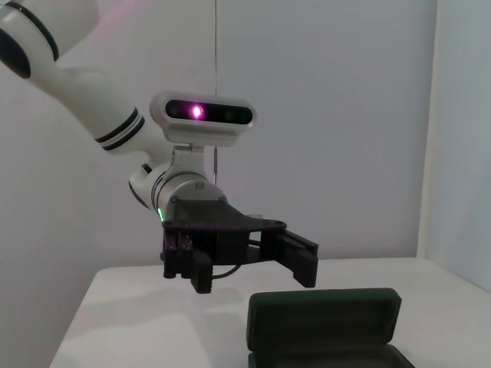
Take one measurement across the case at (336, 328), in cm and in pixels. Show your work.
True size ≈ 17.1 cm
Edges: (247, 328), (394, 328)
Size in pixels = 394 − 247 = 147 px
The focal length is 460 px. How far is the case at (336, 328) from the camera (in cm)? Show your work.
Distance = focal length × true size / size in pixels = 460 × 17.1 / 147 = 53.5 cm
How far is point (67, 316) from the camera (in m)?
0.783
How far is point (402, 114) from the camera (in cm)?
84.8
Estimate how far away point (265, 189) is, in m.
0.821
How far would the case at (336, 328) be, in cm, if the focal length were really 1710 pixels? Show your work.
Distance = focal length × true size / size in pixels = 1710 × 17.1 / 147 = 198.9 cm
